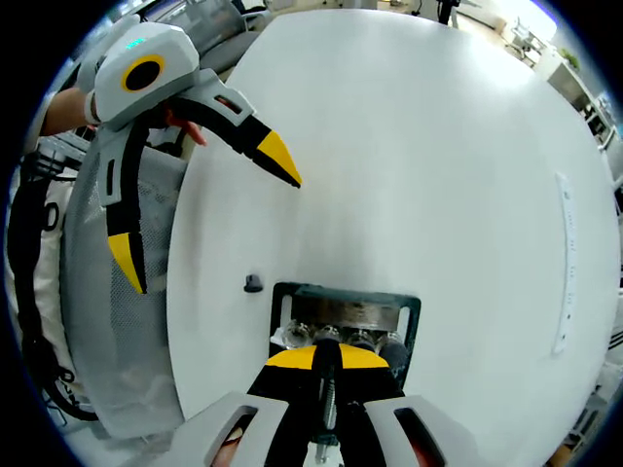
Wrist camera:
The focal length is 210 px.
Pick the farther one: the vials at column 331, row 336 or the point at column 166, row 188.

Of the two, the vials at column 331, row 336 and the point at column 166, row 188, the farther is the point at column 166, row 188.

Pick the farther one: the point at column 480, row 301 or the point at column 228, row 385.

Of the two, the point at column 480, row 301 and the point at column 228, row 385, the farther is the point at column 228, row 385.

Pick the farther one: the point at column 371, row 305 or the point at column 203, row 168.

Of the two, the point at column 371, row 305 and the point at column 203, row 168, the farther is the point at column 203, row 168.

